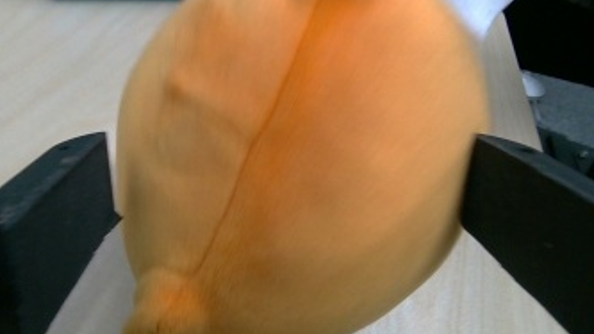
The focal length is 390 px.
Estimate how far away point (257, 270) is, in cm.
7.3
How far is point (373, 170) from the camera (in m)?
0.07
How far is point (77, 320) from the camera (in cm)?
13.5
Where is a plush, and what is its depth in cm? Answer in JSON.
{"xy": [305, 104], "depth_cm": 7.3}
